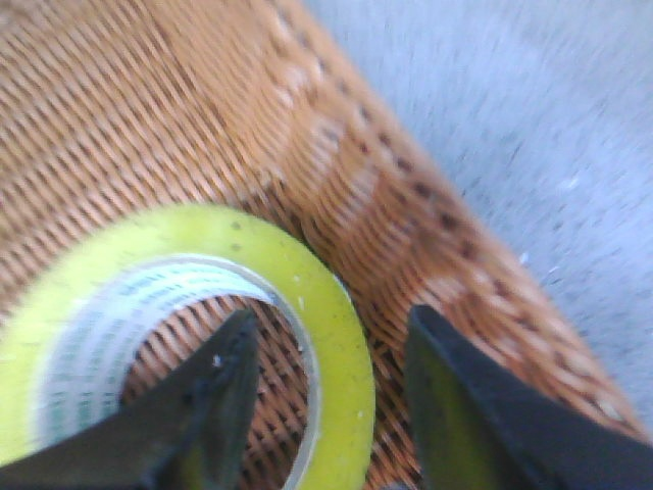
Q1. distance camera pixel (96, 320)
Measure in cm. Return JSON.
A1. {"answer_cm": 15.0}

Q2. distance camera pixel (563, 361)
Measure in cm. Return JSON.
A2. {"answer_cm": 12.9}

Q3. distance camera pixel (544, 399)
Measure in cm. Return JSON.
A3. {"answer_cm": 7.7}

